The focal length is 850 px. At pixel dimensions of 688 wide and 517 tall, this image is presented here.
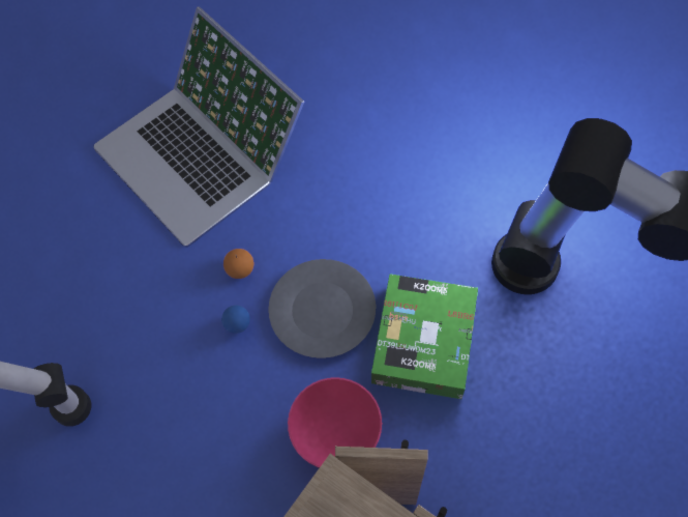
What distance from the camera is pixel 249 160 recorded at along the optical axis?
1.822m

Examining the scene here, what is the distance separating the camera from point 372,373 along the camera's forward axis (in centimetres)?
155.5

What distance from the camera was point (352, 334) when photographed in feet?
5.388

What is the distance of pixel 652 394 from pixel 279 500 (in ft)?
2.330

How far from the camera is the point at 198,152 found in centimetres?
183.9

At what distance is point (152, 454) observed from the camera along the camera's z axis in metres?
1.557

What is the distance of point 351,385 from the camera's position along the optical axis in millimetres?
1555

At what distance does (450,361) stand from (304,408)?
281 millimetres

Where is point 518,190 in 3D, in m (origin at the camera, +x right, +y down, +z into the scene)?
(0.366, -0.143, 1.791)

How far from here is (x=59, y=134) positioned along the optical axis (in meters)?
1.886

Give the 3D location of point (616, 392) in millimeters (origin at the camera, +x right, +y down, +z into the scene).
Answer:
(504, 247, 1590)

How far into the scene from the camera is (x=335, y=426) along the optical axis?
156.9 centimetres

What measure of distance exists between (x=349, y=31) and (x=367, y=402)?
35.80 inches

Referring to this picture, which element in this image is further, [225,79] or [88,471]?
[225,79]

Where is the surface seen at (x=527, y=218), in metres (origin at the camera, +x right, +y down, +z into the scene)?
(0.329, -0.073, 1.541)

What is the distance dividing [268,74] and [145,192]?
0.364m

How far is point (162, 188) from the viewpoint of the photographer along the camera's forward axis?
180.2 centimetres

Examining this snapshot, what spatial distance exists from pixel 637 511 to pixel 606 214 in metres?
0.592

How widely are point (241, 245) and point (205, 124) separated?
309 millimetres
